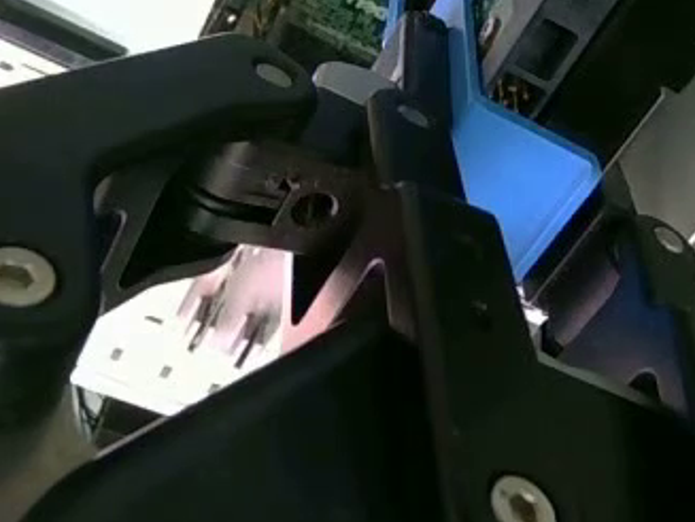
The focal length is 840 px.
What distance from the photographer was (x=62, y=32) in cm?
33.9

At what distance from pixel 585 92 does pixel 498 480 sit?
7.8 centimetres

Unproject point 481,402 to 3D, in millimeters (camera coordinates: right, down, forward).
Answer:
(12, 12, 74)

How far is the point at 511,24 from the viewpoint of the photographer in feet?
0.437

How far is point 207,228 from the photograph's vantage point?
0.107 meters

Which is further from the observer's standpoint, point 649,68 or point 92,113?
point 649,68

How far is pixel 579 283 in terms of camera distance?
0.129 metres

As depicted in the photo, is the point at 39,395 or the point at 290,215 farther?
the point at 290,215

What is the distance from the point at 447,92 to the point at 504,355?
6.4 centimetres

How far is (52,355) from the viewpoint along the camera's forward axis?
69mm

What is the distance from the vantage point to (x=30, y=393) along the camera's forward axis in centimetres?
7.1

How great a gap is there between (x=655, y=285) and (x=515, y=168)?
0.029 m

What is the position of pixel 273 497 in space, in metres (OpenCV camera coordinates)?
(-0.006, 0.018, 0.068)

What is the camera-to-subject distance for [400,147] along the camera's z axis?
107mm

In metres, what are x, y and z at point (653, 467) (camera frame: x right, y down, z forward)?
(0.031, 0.021, 0.084)

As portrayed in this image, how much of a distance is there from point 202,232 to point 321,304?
17 mm

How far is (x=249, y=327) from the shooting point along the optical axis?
63.1 cm

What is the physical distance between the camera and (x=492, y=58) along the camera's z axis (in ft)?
0.445

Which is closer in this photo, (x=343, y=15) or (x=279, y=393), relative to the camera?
(x=279, y=393)

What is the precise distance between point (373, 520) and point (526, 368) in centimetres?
2.1

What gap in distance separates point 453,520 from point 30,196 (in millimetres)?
46

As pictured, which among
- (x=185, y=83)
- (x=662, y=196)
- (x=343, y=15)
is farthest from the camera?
(x=343, y=15)

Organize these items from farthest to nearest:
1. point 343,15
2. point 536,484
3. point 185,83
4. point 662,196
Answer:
point 343,15, point 662,196, point 185,83, point 536,484
